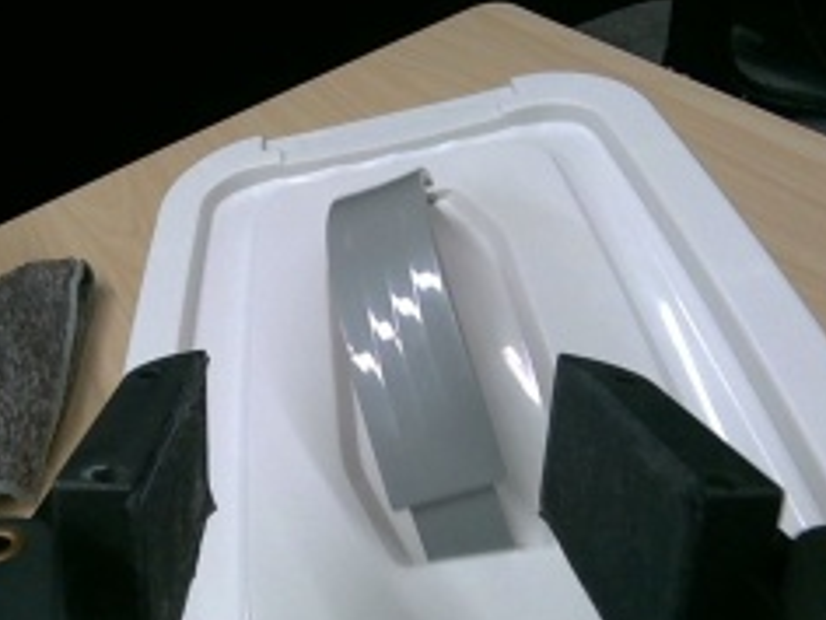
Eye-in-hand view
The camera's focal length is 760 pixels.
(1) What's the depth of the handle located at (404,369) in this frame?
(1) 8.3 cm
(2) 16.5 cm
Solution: (2)
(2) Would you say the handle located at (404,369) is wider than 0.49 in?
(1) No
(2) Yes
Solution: (2)
